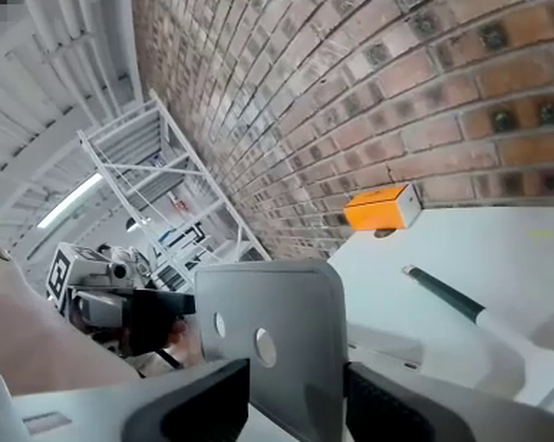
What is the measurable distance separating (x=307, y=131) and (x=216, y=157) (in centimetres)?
86.5

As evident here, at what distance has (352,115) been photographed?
478 mm

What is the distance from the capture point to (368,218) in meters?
0.50

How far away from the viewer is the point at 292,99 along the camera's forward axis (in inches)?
23.49

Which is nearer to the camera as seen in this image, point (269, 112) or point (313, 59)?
point (313, 59)

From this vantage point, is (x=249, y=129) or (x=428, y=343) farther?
(x=249, y=129)

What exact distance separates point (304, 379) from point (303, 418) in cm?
2.8

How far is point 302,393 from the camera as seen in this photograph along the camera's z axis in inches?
3.66

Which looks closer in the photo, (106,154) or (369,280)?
(369,280)

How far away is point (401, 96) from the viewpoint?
0.36m

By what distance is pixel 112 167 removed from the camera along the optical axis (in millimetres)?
1267

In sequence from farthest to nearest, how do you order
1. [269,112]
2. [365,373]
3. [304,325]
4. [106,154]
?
[106,154] > [269,112] > [304,325] > [365,373]

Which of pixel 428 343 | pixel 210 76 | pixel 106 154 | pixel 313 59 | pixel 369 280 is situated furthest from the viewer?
pixel 106 154

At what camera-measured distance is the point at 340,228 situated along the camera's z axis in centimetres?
77.9

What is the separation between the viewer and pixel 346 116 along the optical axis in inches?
19.47

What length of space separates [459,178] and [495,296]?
0.26 meters

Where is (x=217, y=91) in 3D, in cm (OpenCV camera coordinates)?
(-25.3, -54.6, 86.3)

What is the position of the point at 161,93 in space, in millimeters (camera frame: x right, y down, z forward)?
(-833, -929, 1422)

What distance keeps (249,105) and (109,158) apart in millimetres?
1414

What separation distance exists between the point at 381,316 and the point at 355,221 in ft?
0.99

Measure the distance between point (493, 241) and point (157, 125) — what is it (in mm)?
2103

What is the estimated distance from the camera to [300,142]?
683mm

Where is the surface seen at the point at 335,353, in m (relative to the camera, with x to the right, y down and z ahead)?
(0.026, 0.061, 0.085)
